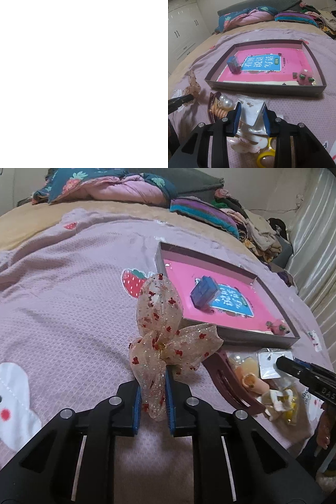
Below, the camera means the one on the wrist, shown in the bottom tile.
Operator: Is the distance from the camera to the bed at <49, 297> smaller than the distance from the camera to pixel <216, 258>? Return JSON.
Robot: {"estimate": true}
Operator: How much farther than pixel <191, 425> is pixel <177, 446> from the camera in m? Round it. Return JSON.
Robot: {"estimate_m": 0.06}
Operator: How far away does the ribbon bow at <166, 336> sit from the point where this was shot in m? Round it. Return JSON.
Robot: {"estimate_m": 0.12}
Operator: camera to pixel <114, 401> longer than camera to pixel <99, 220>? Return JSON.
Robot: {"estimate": false}
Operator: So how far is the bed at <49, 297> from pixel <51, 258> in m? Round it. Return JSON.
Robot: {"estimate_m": 0.09}
